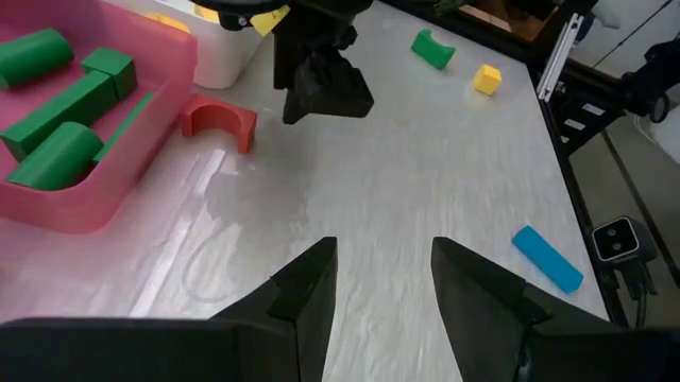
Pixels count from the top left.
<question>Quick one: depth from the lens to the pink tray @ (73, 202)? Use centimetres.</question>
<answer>20.2 centimetres</answer>
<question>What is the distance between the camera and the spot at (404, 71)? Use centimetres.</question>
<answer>50.5 centimetres</answer>
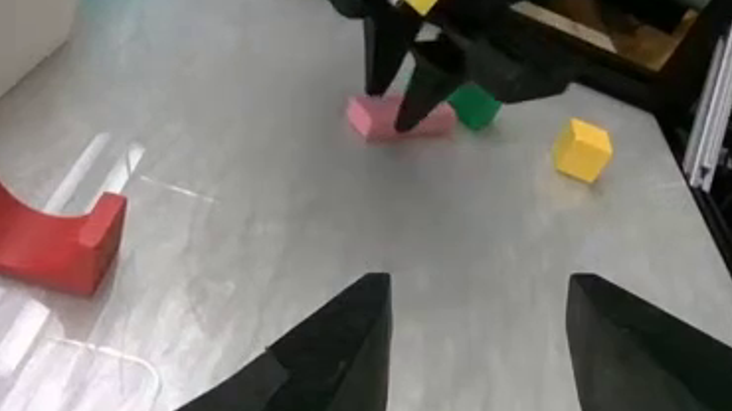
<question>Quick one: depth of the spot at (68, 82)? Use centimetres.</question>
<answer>33.8 centimetres</answer>
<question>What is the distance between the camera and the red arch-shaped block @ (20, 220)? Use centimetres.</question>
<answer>25.2 centimetres</answer>
